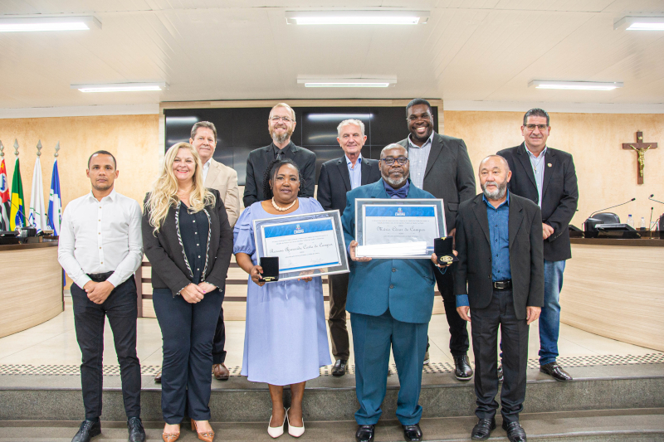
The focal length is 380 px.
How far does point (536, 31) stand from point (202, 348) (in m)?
5.40

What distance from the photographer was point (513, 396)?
2191 millimetres

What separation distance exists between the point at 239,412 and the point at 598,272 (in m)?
3.79

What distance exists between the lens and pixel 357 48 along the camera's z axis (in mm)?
5418

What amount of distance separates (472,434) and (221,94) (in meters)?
6.83

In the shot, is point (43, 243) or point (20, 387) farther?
point (43, 243)

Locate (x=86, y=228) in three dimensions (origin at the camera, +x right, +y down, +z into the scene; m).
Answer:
(-1.42, 0.04, 2.21)

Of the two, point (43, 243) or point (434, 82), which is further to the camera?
point (434, 82)

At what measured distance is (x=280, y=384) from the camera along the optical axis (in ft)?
6.94

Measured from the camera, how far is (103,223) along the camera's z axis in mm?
2213

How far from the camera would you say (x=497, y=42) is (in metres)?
5.22

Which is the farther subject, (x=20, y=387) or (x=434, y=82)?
(x=434, y=82)

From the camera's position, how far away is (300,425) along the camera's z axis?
7.40ft

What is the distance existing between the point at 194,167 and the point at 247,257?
62 cm

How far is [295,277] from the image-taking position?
206 cm

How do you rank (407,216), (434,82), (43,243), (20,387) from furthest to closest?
(434,82), (43,243), (20,387), (407,216)

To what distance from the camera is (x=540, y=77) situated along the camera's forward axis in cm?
657

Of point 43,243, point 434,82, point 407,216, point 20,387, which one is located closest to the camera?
point 407,216

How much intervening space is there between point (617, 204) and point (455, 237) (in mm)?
7631

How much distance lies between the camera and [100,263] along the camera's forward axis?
2.19 meters

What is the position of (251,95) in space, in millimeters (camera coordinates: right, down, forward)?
(-1550, -2400, 7293)

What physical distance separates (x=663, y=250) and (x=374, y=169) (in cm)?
290

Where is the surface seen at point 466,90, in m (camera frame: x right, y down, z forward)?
(2.55, -2.47, 7.21)
